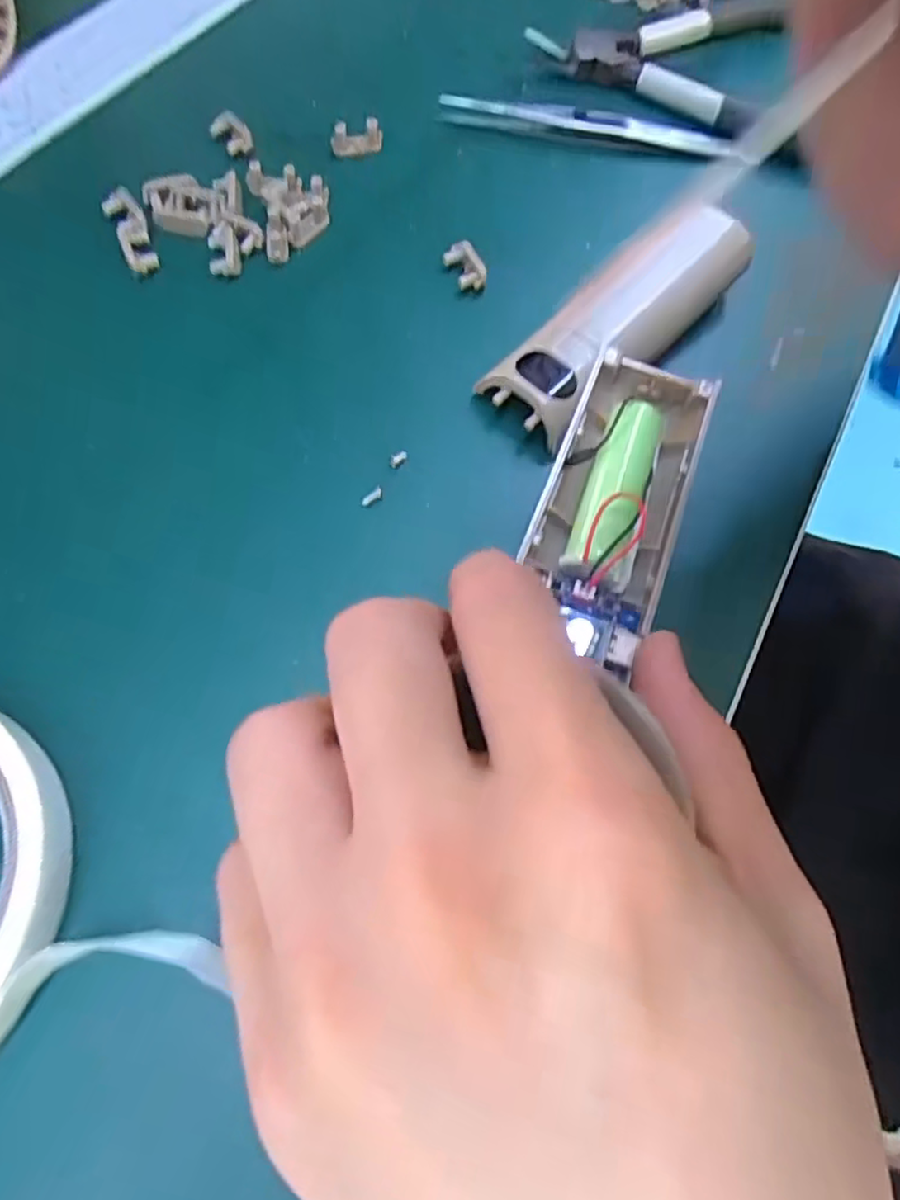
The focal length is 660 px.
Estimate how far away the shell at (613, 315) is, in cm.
21.6
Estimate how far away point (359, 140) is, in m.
0.248
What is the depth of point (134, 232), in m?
0.222
